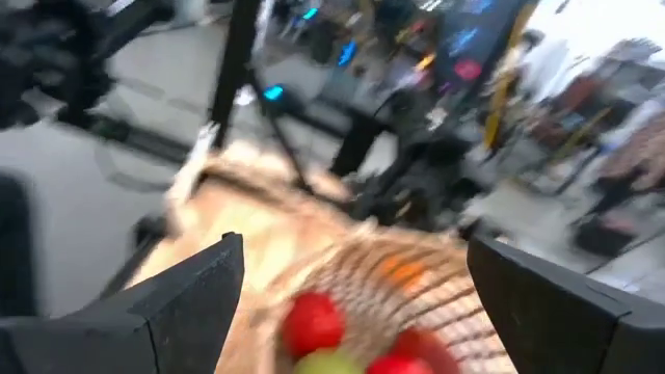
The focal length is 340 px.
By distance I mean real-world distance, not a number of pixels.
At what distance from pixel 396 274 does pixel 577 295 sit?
0.362 metres

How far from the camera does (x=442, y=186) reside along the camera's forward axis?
457mm

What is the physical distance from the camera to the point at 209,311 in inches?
3.12

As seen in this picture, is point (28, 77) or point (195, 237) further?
point (195, 237)

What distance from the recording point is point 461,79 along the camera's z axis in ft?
2.922

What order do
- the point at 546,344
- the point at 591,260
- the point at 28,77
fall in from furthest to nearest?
1. the point at 591,260
2. the point at 28,77
3. the point at 546,344

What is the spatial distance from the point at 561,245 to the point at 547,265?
12.939 feet

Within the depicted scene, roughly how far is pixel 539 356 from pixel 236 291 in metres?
0.078

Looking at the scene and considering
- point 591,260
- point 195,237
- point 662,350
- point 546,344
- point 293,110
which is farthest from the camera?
point 591,260

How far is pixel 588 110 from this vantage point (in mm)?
4048

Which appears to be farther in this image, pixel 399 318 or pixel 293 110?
pixel 293 110

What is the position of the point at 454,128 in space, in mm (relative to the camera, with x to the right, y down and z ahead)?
(178, -87, 483)

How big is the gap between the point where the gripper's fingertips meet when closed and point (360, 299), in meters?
0.362

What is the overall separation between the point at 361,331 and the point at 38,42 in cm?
54.7

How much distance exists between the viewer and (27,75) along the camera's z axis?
0.378 m

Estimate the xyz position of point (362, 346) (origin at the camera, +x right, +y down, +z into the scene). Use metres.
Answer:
(0.041, 0.207, 0.439)

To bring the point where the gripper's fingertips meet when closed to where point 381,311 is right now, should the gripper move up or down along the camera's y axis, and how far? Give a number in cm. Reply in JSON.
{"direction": "down", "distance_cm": 14.8}

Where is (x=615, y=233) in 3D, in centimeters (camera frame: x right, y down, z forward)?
(282.4, 43.9, 329.6)

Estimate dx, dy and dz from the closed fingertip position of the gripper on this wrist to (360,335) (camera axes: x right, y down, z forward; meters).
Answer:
(0.029, 0.177, 0.340)

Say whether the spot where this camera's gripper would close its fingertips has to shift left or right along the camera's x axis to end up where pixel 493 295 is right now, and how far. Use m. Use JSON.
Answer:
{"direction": "right", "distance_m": 0.035}

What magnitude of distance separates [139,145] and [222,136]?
159 millimetres

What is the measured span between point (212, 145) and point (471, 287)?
0.463 metres

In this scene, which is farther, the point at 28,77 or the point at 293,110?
the point at 293,110

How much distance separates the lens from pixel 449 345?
436 millimetres

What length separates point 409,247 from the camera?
0.331 meters

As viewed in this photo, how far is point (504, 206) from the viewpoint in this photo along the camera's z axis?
11.710 ft

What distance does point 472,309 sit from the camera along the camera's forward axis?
395mm
